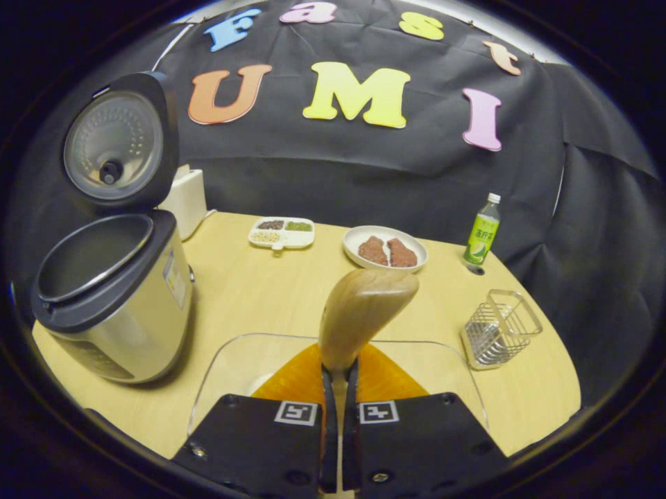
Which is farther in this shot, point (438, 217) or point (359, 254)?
point (438, 217)

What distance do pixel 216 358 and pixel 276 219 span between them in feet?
1.549

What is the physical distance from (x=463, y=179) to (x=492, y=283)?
1.453 ft

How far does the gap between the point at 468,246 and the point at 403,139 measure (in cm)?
44.1

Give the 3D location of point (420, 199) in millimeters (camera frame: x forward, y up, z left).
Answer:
(713, 197, -301)

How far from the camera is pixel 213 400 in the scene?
16.9cm

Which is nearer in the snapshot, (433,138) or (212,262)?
(212,262)

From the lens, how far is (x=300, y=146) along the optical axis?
0.658 m

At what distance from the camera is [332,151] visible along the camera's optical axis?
663 millimetres

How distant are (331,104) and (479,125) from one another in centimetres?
53.8

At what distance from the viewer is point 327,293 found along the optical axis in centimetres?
38.0

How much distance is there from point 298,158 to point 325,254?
408 millimetres

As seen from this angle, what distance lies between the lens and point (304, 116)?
60.7 cm

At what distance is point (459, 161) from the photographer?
631 millimetres

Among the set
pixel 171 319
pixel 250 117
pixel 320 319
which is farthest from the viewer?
pixel 250 117

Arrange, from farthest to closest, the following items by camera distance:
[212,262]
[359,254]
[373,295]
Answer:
[359,254], [212,262], [373,295]

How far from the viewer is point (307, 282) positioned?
40.5 centimetres

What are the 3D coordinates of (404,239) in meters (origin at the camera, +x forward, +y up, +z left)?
(0.574, 0.031, -0.193)

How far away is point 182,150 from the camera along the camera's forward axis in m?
0.604

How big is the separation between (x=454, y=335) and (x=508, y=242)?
2.364 ft

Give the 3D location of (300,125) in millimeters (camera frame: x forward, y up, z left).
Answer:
(622, 467, 107)

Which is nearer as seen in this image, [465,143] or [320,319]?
[320,319]

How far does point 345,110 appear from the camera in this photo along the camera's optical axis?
0.599 m
